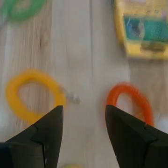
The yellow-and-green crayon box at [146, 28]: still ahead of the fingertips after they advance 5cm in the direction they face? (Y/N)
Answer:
Y.
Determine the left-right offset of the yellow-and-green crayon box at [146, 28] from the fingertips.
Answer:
0.074m to the right.
